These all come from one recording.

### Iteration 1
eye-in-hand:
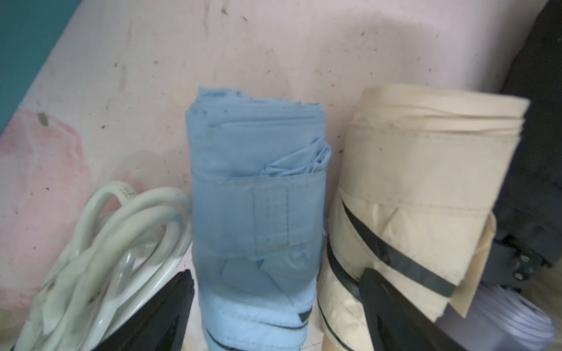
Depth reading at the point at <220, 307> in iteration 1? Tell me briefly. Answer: 84 millimeters from the camera.
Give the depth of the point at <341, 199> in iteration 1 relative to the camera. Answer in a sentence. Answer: It's 92 millimeters away.

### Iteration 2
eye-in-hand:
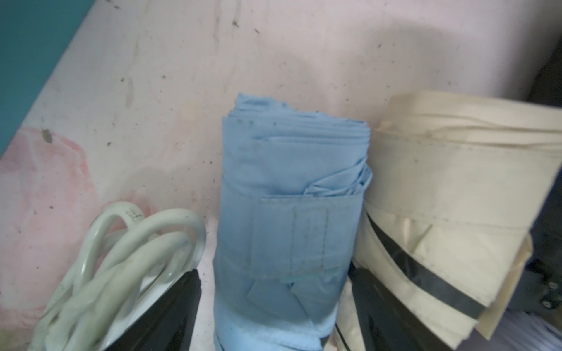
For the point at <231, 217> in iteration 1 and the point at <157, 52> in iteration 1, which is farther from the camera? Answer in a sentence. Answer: The point at <157, 52> in iteration 1 is further away.
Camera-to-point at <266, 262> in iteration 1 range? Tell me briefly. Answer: Approximately 78 millimeters.

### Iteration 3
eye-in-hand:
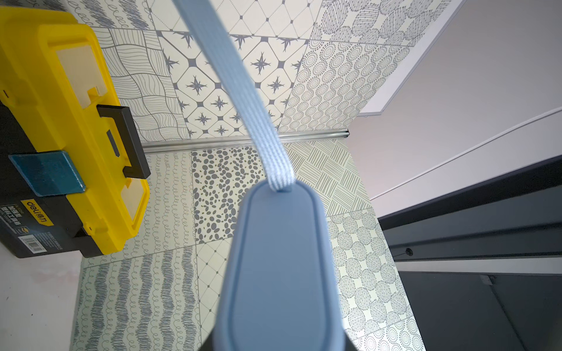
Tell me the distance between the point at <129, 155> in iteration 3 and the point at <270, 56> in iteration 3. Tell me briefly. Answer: roughly 383 millimeters
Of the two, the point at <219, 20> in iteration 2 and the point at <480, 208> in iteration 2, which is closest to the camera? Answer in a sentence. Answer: The point at <480, 208> in iteration 2 is in front.

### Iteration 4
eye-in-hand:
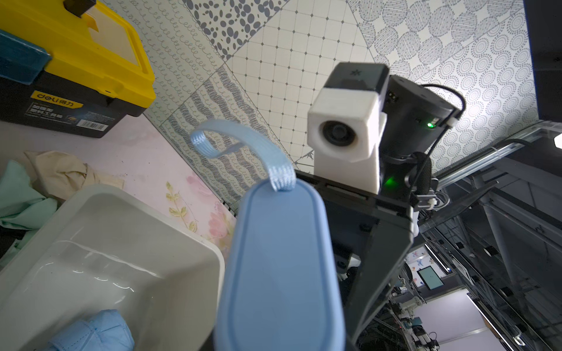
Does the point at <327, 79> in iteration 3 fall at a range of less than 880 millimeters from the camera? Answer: Yes.

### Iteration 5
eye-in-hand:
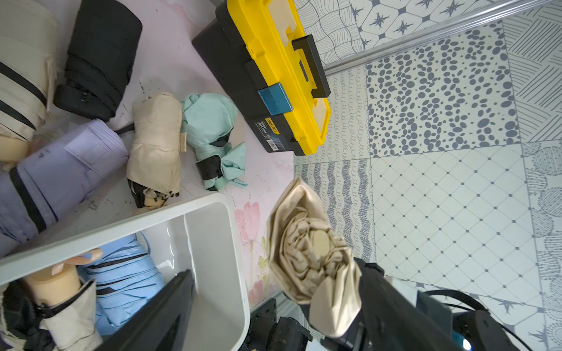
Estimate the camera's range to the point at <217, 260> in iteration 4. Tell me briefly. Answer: Estimated at 328 millimeters.

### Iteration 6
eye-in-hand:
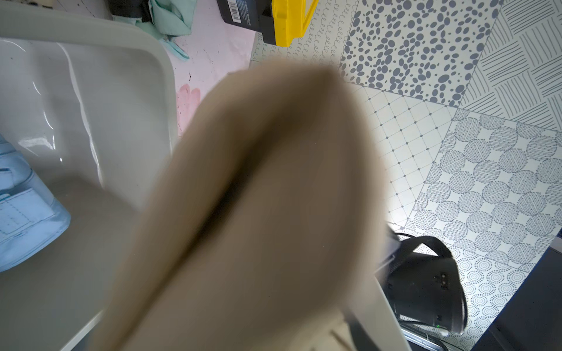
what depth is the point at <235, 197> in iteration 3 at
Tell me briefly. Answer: Around 715 millimeters.
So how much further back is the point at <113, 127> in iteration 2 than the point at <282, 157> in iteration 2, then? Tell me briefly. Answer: About 30 millimeters further away.
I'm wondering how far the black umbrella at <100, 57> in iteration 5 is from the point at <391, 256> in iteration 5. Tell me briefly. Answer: Close to 791 millimeters.
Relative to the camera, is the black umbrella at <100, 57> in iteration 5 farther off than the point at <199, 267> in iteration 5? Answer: No.
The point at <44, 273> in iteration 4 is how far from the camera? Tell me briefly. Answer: Somewhere near 254 millimeters.
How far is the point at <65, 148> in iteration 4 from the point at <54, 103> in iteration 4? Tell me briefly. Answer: roughly 81 millimeters
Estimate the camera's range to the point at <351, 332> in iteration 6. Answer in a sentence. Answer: That's 60 millimeters.
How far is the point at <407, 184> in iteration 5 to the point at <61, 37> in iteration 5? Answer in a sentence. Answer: That's roughly 795 millimeters.
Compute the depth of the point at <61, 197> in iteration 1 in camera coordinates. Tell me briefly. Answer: Maybe 101 millimeters.
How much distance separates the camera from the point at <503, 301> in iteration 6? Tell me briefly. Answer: 592 millimeters or so.
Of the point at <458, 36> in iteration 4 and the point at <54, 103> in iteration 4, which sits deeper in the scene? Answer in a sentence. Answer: It's the point at <458, 36> in iteration 4.
